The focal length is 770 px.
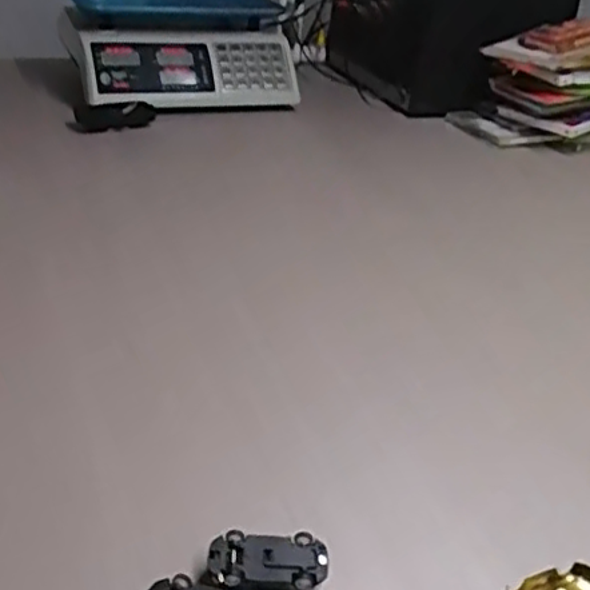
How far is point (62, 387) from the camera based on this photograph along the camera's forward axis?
1445 mm

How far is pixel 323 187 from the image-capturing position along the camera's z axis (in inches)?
52.31

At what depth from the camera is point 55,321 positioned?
1229mm

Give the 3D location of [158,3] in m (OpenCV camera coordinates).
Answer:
(-0.215, -0.457, 1.212)

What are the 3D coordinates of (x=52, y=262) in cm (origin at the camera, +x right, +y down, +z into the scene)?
(-36.6, -4.9, 115.2)

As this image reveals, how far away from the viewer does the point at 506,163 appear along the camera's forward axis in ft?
4.14

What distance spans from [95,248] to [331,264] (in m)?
0.42

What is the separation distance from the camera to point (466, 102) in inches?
50.86

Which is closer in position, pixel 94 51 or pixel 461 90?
pixel 94 51

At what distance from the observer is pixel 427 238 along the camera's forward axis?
4.392 ft

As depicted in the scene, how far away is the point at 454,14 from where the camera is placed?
1209 mm

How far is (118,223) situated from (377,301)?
1.562 feet

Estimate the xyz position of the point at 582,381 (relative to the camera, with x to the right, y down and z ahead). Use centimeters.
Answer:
(49.6, 14.9, 134.8)

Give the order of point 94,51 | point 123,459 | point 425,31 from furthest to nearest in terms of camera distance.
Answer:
point 123,459 → point 425,31 → point 94,51

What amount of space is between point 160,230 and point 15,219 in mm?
258

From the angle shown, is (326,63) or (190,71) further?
(326,63)

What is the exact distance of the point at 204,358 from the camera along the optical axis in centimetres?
141.3

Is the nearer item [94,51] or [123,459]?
[94,51]

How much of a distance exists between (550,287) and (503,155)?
256 mm

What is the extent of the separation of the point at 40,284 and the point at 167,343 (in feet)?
0.90

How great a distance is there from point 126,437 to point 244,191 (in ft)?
1.70

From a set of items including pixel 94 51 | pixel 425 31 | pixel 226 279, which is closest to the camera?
pixel 94 51

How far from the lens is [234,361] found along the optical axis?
4.666ft
